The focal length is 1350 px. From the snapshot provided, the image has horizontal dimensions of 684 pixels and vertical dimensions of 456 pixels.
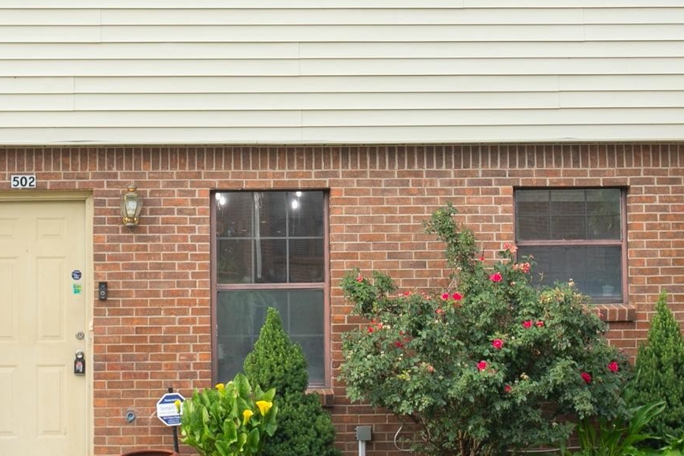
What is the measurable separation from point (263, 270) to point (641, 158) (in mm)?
3153

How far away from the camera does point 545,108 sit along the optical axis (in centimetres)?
1074

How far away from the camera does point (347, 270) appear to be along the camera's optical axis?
34.8ft

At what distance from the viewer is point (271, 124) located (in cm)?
1047

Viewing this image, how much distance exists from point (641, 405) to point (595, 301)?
103 centimetres

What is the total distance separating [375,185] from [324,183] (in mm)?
409

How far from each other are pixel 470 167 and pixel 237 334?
7.44 feet

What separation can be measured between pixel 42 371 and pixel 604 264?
455cm

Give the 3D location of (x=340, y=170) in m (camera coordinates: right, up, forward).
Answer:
(-0.01, 0.46, 10.64)

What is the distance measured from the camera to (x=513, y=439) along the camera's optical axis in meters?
9.89

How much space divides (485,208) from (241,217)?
1934 millimetres

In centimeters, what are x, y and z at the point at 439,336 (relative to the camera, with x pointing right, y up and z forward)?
(69, -77, 970)

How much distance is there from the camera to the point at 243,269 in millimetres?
10649

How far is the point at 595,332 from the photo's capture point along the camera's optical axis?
32.7ft

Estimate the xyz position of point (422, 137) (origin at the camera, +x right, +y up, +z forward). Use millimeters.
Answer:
(630, 710, 10609)

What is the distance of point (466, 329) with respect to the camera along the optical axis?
32.3ft

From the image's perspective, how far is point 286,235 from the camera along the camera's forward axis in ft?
35.1

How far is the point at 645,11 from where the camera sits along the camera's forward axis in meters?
10.9
